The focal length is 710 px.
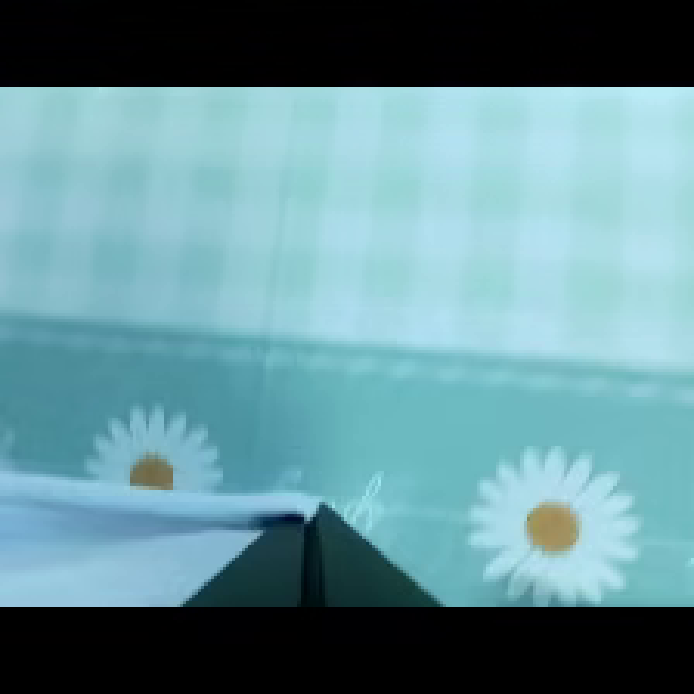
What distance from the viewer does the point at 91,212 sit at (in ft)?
2.020

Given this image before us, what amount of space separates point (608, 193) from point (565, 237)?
4.6 cm

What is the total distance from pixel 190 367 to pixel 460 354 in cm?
21.8

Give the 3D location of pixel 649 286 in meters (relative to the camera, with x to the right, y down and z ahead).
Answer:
(0.262, -0.075, 0.536)

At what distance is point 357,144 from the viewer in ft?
1.924

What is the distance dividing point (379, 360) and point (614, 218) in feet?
0.688

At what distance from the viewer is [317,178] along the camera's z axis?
58.9 centimetres

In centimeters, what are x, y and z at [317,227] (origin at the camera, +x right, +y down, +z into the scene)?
(1.3, -13.0, 58.5)

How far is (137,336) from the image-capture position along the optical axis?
1.955 feet

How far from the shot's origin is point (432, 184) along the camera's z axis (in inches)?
22.56

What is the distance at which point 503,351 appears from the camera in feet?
1.805

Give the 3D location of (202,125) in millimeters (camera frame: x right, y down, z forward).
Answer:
(-84, -223, 609)

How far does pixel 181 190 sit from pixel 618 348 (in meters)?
0.375

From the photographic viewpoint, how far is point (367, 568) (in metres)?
0.148

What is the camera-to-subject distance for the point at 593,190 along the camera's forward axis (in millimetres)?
551

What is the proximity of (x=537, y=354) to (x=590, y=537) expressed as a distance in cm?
14.1

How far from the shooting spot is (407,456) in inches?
21.77

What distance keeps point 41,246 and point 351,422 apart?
1.019 ft
